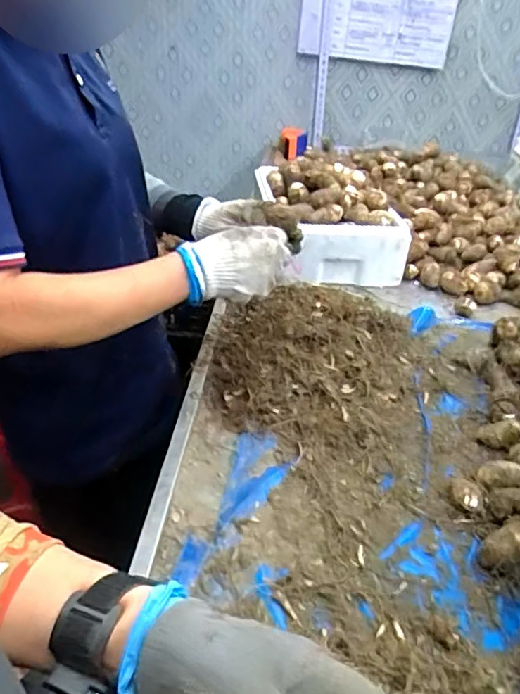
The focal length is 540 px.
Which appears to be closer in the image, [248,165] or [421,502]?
[421,502]

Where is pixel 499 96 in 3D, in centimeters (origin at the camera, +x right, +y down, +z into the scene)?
(103.0, -107.3, 235.2)

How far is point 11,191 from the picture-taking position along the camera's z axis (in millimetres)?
572

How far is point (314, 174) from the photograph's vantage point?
1229mm

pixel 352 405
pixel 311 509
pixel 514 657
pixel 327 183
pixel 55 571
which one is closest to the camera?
pixel 55 571

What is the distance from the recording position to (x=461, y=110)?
239.5cm

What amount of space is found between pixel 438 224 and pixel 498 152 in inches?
52.88

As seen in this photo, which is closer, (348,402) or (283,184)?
(348,402)

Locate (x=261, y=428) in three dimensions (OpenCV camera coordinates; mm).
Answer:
(2, 112, 735)

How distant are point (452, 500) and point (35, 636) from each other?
0.477 m

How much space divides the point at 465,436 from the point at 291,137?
1.803 m

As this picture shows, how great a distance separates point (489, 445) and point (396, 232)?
0.539m

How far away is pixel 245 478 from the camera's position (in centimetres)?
65.4

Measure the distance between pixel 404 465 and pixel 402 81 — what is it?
2.172 meters

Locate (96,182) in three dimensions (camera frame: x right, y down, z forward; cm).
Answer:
(-19.2, -19.3, 66.1)

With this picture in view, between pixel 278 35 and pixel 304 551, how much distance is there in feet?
7.658

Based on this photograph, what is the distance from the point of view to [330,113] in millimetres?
2378

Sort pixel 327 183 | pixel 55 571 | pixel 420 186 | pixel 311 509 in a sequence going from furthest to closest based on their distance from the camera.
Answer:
pixel 420 186
pixel 327 183
pixel 311 509
pixel 55 571

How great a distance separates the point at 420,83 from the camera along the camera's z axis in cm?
243.4

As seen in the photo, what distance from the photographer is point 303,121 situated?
2400mm

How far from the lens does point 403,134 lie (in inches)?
96.82

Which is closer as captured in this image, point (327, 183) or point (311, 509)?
point (311, 509)

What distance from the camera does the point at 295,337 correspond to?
86.2 centimetres
